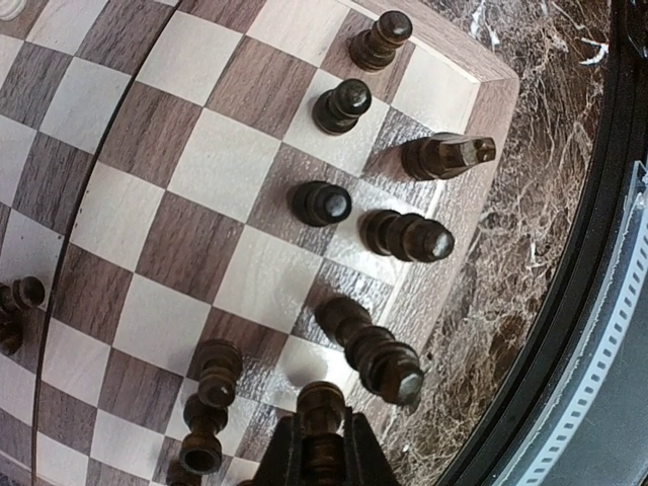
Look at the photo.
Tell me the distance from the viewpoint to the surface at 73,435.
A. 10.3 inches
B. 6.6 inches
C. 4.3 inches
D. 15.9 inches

C

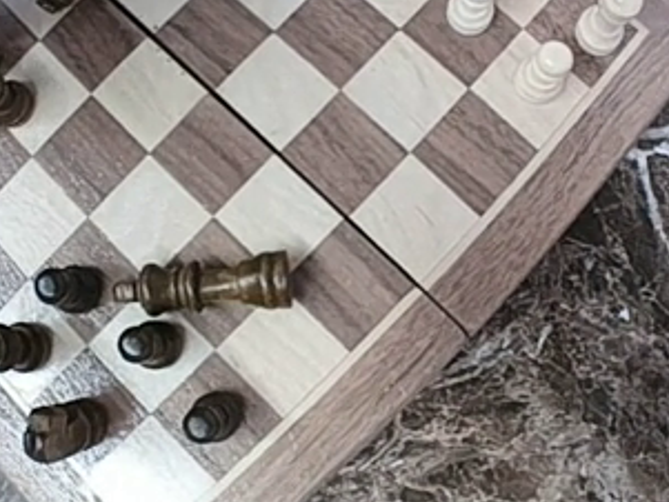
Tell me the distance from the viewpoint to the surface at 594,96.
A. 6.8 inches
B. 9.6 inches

B

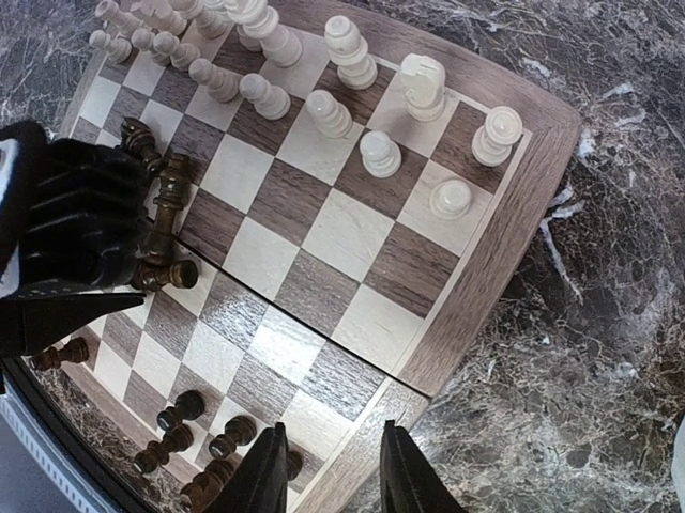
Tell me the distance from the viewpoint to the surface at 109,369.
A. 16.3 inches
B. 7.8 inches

B

